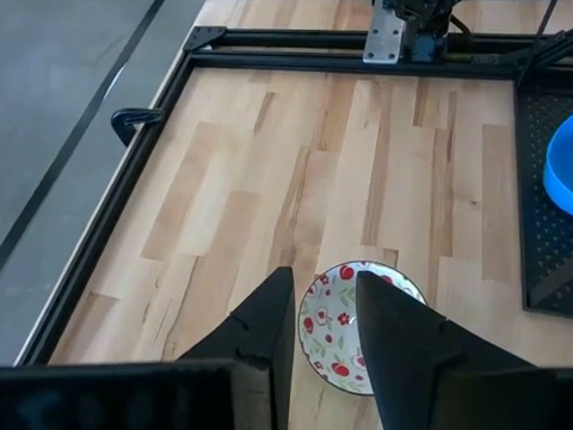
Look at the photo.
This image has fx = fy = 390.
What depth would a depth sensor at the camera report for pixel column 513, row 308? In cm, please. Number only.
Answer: 38.0
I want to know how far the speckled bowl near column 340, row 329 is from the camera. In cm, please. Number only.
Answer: 39.0
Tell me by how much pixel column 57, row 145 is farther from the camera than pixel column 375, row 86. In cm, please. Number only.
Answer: 133.1
